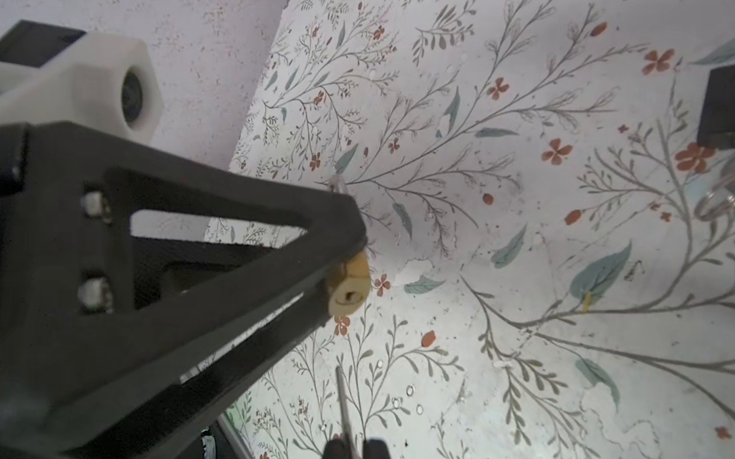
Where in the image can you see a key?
(344, 402)

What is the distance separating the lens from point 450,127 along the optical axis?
0.894 ft

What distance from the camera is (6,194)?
8.2 centimetres

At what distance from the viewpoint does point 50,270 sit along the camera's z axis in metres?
0.073

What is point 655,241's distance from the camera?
16.8 centimetres

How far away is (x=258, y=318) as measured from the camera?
9.3 centimetres

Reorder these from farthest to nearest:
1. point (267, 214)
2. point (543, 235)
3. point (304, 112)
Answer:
point (304, 112) > point (543, 235) > point (267, 214)

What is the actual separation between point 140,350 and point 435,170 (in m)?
0.225

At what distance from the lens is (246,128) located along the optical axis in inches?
21.91

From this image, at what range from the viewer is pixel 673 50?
18.5cm

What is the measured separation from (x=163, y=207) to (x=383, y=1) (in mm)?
350

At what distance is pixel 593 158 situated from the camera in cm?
19.7

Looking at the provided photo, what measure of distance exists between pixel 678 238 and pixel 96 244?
0.199 metres

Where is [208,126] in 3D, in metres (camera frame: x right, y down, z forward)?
(-0.250, -0.152, 0.622)

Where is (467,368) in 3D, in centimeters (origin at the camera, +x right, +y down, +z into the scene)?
(5.3, 6.9, 21.2)

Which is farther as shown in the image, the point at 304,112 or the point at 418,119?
the point at 304,112

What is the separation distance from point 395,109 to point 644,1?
6.61 inches

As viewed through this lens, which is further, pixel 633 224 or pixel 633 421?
pixel 633 224
